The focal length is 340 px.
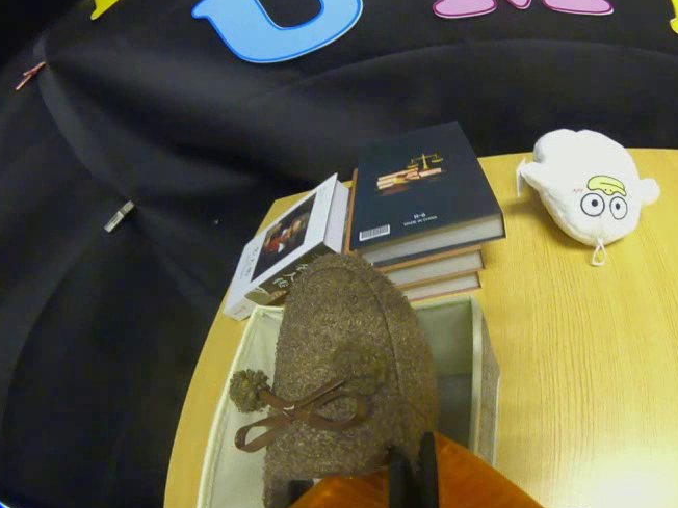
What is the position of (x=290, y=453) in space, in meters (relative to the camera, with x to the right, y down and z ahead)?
(-0.024, 0.087, 0.111)

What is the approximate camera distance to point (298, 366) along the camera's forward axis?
0.14 metres

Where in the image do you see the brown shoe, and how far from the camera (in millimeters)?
(350, 371), 128 millimeters

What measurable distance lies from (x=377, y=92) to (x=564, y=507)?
0.81m

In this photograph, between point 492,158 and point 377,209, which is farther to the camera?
point 492,158

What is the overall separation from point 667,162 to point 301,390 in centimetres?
72.3

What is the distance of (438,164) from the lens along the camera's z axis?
0.43 m

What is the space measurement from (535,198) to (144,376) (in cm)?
106.0

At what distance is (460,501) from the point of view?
0.07 metres

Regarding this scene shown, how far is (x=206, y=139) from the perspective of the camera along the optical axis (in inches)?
30.64

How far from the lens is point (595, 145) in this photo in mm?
341

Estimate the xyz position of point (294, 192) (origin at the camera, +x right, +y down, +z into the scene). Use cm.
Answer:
(-11.9, -18.2, 87.3)

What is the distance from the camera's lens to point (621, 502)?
0.457ft

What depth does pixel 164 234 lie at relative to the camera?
0.98 meters

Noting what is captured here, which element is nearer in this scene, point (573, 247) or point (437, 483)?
point (437, 483)

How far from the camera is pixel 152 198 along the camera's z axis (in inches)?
36.15

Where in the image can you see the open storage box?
(483,371)

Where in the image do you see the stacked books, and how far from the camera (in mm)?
(423, 194), 394 mm

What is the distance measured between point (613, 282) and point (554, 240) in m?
0.11

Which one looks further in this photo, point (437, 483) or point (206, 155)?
point (206, 155)
